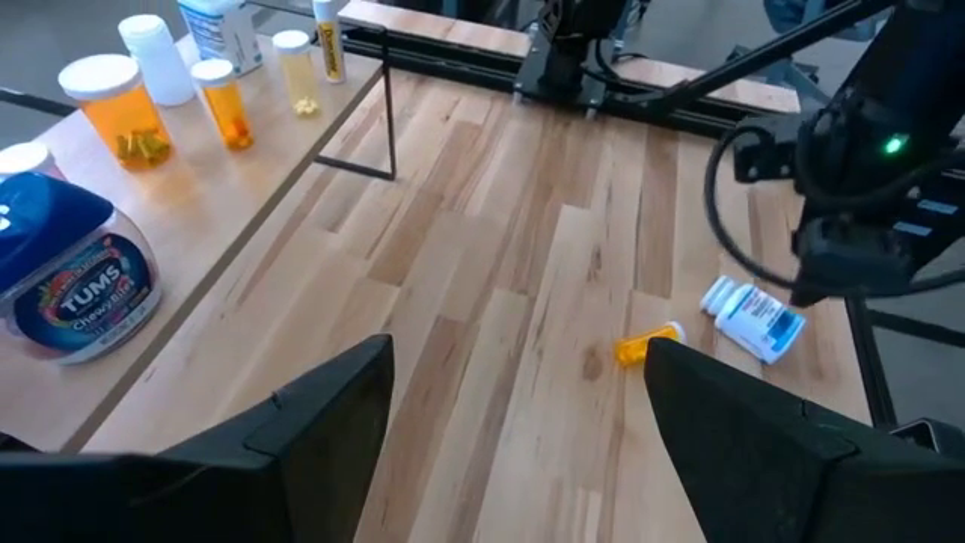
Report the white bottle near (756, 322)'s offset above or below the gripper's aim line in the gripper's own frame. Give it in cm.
The up/down offset of the white bottle near (756, 322) from the tool axis, in gripper coordinates, is 13.6 centimetres down.
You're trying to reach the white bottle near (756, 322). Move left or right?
To line up with the white bottle near (756, 322), the gripper must shift right.
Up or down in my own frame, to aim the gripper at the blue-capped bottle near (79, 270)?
For pointing at the blue-capped bottle near (79, 270), the required vertical shift in the end effector's frame is down.
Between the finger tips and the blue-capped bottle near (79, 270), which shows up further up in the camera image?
The blue-capped bottle near (79, 270) is further up in the camera image.
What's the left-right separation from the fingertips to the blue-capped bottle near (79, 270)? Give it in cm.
Relative to the jaws, the side-to-side position of the blue-capped bottle near (79, 270) is 20.2 centimetres to the left.
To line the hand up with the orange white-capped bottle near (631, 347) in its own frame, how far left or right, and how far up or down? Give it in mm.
To line the gripper up with the orange white-capped bottle near (631, 347) in its own frame, it should move 122 millimetres to the right and 160 millimetres down.
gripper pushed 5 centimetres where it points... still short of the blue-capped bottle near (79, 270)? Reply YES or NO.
YES.
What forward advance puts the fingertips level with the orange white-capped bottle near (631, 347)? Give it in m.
Along the gripper's pointing direction, the orange white-capped bottle near (631, 347) lies ahead of the fingertips by 0.302 metres.
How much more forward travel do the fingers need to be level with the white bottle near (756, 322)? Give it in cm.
Moving straight along its axis, the tool tip reaches the level of the white bottle near (756, 322) after 30.7 centimetres.
